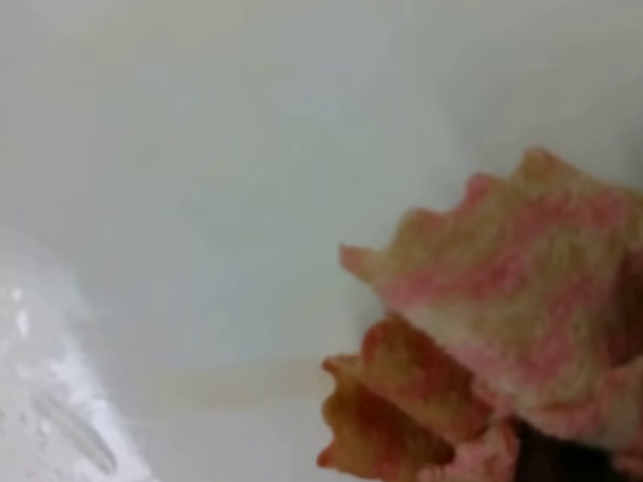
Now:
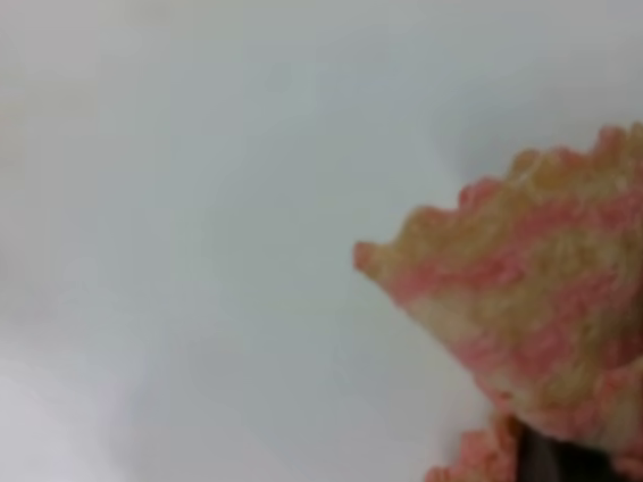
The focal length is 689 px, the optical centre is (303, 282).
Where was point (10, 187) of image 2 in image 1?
out of view
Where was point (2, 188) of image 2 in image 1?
out of view
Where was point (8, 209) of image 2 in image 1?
out of view
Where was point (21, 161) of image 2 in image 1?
out of view
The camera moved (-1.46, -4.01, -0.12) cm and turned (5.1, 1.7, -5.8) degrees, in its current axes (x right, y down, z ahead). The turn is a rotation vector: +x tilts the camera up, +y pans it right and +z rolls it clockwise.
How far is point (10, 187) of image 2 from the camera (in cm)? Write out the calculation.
In image 1: out of view, so can't triangulate
Estimated depth: about 16.9 cm
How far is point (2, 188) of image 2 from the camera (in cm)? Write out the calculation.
In image 1: out of view, so can't triangulate
Estimated depth: about 16.9 cm
